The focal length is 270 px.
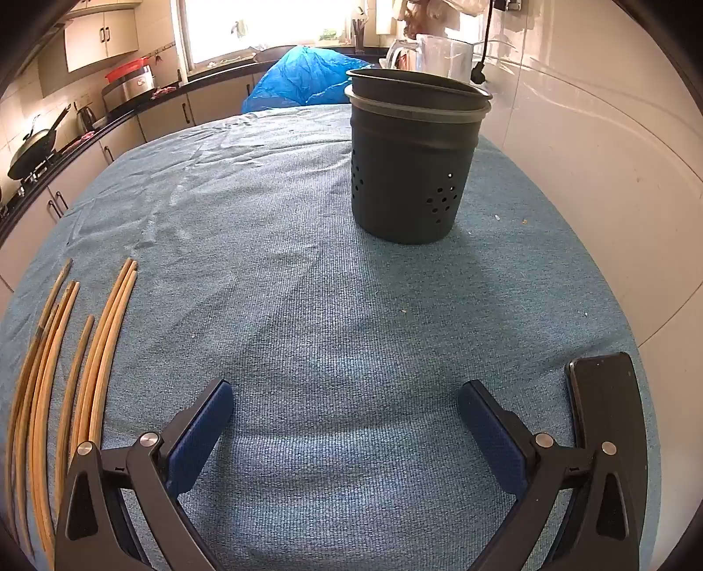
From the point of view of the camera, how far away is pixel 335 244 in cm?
15.4

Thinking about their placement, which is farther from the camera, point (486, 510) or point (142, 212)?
point (142, 212)

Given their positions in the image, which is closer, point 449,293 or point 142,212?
point 449,293

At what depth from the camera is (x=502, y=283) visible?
5.38 inches

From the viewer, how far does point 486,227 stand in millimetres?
167

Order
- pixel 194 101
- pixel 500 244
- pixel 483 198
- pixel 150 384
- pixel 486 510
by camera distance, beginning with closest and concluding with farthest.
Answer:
1. pixel 486 510
2. pixel 150 384
3. pixel 500 244
4. pixel 483 198
5. pixel 194 101

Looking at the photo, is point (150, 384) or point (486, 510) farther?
point (150, 384)

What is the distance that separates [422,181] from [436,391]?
0.325 ft

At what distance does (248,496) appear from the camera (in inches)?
3.05

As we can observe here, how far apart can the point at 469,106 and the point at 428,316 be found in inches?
3.94

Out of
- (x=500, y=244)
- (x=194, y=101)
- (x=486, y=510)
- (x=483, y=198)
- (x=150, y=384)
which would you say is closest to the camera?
(x=486, y=510)

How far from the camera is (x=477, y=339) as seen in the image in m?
0.117

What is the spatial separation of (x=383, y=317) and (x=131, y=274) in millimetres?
167

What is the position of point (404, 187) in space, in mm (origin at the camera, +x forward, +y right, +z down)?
(127, 29, -60)

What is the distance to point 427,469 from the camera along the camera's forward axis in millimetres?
84

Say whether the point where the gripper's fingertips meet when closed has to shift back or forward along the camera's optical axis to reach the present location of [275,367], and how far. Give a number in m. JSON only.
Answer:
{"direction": "back", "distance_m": 0.019}

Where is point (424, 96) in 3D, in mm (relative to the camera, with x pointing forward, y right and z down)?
(83, 32, -85)

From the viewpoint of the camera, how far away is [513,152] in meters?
0.399

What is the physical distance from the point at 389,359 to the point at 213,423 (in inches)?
2.96

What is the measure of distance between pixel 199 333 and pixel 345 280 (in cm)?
7.9

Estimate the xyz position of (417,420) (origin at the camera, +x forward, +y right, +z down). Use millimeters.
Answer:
(96, 27, 45)

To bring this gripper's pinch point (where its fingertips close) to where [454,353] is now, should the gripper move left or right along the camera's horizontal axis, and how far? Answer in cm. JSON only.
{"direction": "right", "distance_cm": 4.7}

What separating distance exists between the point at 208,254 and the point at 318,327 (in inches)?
3.55

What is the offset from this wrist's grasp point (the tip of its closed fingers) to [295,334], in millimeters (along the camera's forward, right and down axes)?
(-9, -24, -23)

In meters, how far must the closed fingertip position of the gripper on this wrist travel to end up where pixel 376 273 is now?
0.056

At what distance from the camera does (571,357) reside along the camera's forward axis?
107 millimetres

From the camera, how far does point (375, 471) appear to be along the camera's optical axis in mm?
85
